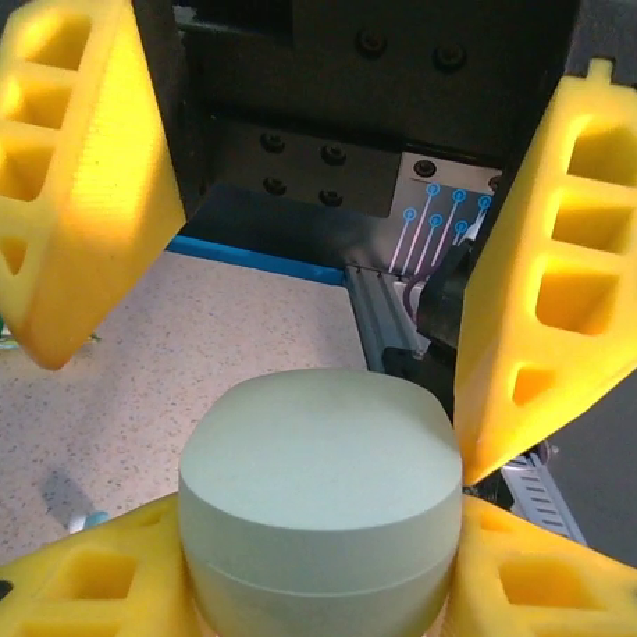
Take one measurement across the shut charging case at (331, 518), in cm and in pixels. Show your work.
True size: about 3.6 cm
Endpoints: (180, 518), (461, 518)
Size in the image = 461 - 180 = 281 px
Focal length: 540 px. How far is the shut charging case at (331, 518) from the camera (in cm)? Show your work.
Distance = focal length * true size / size in the image = 540 * 3.6 / 281 = 6.9 cm
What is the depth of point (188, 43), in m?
0.12
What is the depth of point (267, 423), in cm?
7.7
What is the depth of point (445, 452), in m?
0.07
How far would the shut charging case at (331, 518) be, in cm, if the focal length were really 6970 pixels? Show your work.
Distance = focal length * true size / size in the image = 6970 * 3.6 / 281 = 89.3 cm
